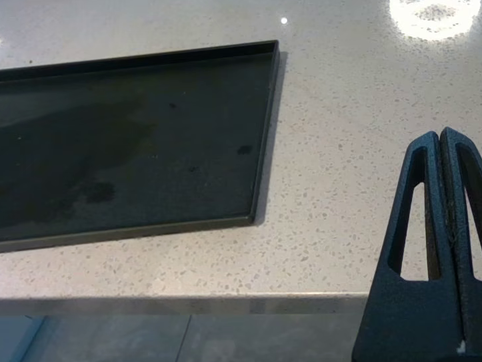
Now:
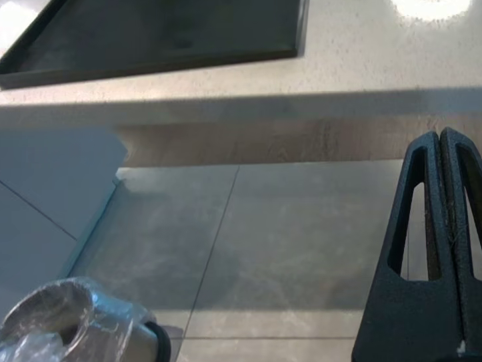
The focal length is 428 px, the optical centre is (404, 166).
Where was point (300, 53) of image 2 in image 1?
[258, 217]
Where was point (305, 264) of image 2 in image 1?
[292, 345]
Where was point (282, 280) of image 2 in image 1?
out of view
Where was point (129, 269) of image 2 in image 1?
[95, 348]
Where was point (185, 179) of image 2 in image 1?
hidden
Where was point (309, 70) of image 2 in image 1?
[269, 250]
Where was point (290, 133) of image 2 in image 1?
hidden
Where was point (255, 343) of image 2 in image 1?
out of view
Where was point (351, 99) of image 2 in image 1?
[328, 303]
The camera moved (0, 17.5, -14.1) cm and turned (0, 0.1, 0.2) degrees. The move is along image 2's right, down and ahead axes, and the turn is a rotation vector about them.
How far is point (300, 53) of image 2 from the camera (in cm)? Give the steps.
Match in image 1: (258, 217)
Lens distortion: small
With the camera's turn undone = (258, 217) rotated by (0, -0.1, -0.2) degrees = (257, 218)
Disparity in y = 218 - 53 = 165 px
Pixels from centre = 218 - 166 = 52 px
Depth = (focal length × move down - pixels from centre × move ahead) / disparity = (428 × 17.5 - 52 × (-14.1)) / 165 = (7490 - (-733.2)) / 165 = 8223.2 / 165 = 49.8 cm
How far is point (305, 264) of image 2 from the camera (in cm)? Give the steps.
Match in image 1: (292, 345)
Lens distortion: small
With the camera's turn undone = (292, 345) rotated by (0, -0.1, -0.2) degrees = (292, 345)
Disparity in y = 345 - 264 = 81 px
Pixels from centre = 345 - 166 = 179 px
Depth = (focal length × move down - pixels from centre × move ahead) / disparity = (428 × 17.5 - 179 × (-14.1)) / 81 = (7490 - (-2523.9)) / 81 = 10013.9 / 81 = 123.6 cm
